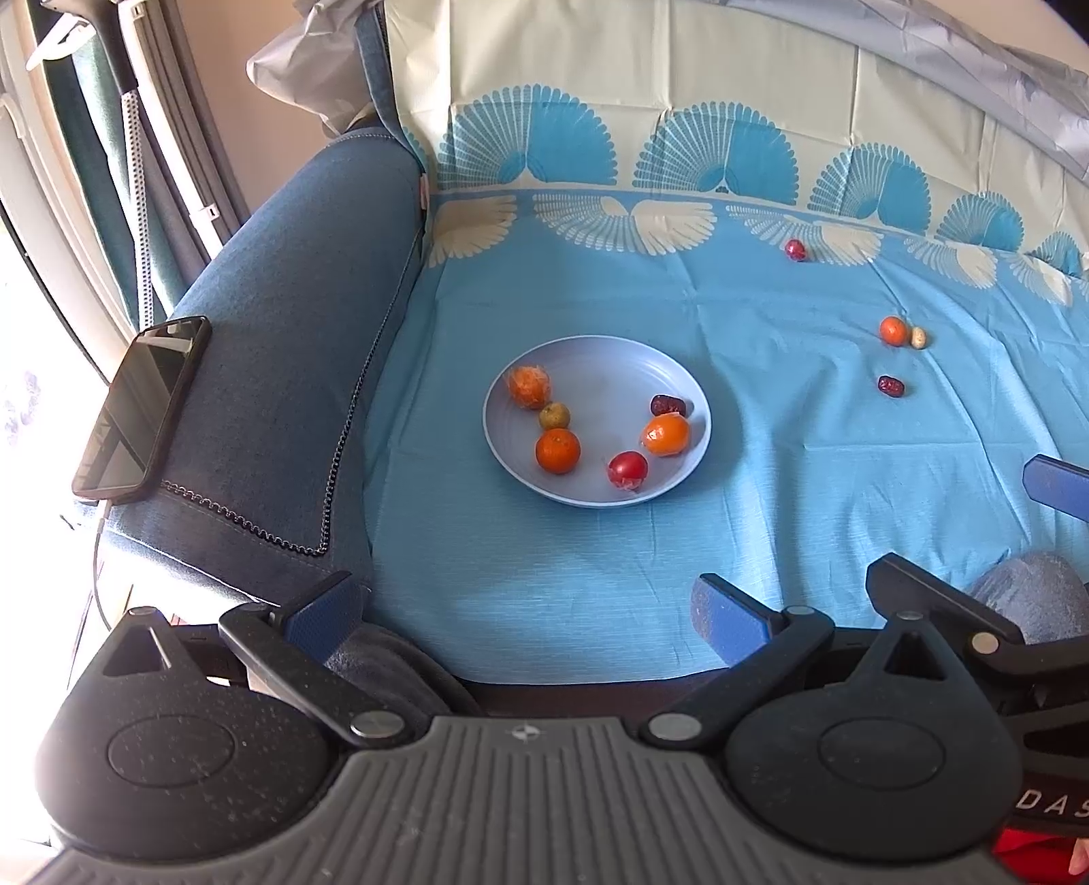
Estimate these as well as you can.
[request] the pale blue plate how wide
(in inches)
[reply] 7.8 in
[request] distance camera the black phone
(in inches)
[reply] 10.1 in
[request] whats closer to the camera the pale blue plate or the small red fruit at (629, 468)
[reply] the small red fruit
